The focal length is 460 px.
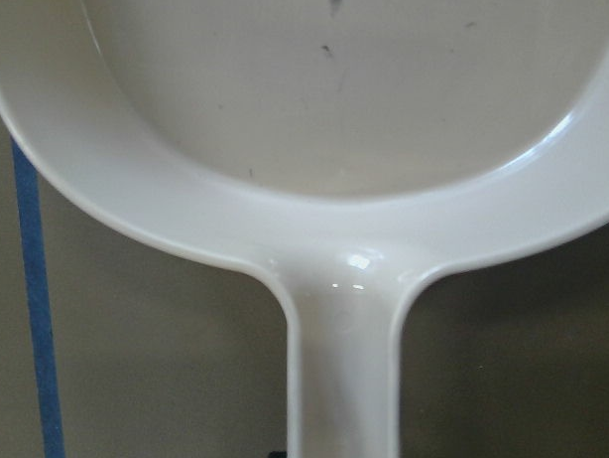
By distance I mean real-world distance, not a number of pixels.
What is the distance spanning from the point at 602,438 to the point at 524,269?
7.9 centimetres

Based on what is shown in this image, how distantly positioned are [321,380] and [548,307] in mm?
108

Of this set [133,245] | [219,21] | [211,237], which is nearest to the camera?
[211,237]

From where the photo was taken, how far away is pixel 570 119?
0.533 feet

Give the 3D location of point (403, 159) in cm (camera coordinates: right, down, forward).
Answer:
(3.6, -2.6, 17.0)

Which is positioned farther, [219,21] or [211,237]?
[219,21]

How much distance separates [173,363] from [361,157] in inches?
4.68

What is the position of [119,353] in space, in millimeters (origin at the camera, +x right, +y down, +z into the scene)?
(-81, 54, 202)

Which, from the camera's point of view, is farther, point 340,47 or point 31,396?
point 31,396

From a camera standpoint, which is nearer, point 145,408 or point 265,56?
point 265,56

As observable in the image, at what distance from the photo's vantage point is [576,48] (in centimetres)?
16.0

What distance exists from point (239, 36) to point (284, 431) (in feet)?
0.530

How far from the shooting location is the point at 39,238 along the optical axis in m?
0.197

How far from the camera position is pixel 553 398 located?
0.187 metres

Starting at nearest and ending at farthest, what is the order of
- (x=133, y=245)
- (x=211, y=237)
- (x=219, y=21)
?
(x=211, y=237), (x=219, y=21), (x=133, y=245)

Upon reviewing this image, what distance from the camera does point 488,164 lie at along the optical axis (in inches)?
6.61

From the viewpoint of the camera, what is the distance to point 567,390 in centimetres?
18.6

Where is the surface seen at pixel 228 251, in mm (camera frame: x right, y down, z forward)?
(-23, 7, 139)

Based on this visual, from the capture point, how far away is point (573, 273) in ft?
0.588

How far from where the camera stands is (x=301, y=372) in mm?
127

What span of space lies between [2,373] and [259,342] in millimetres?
120

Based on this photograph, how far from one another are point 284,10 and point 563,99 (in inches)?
4.09

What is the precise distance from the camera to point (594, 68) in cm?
16.1
